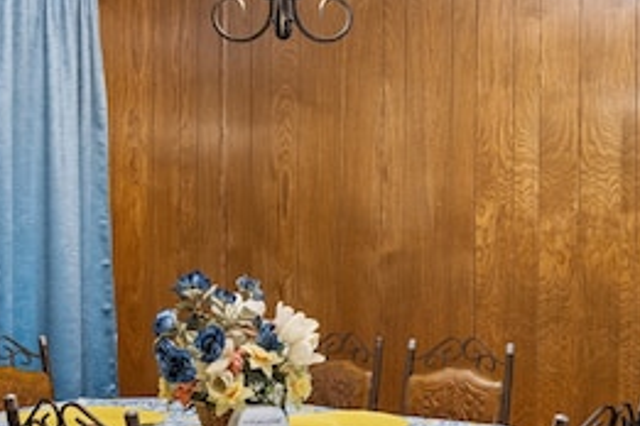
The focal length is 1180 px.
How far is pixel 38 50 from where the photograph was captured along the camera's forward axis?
422cm

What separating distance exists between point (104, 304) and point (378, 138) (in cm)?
122

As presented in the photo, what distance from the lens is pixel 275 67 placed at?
16.1 ft

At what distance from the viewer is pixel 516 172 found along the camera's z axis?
14.0 ft

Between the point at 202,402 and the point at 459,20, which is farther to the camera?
the point at 459,20

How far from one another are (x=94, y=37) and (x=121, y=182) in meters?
0.56

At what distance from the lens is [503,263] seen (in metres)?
4.28

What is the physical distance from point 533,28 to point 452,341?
46.6 inches

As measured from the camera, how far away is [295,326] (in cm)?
269

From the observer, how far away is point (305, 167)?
4823 mm

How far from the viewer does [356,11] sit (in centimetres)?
468

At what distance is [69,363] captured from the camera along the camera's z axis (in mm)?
4207

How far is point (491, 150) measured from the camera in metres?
4.32

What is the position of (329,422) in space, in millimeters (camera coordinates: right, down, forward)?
(27, 551, 3070)

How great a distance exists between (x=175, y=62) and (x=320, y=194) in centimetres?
78

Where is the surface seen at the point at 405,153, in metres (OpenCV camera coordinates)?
(0.33, -0.23, 4.54)

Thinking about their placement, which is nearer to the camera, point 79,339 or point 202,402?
point 202,402

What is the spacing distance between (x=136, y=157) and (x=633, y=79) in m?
1.92

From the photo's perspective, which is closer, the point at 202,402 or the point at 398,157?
the point at 202,402

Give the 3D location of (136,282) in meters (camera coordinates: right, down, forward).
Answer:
(-0.71, 0.28, 4.64)

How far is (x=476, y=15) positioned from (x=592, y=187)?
0.80 metres
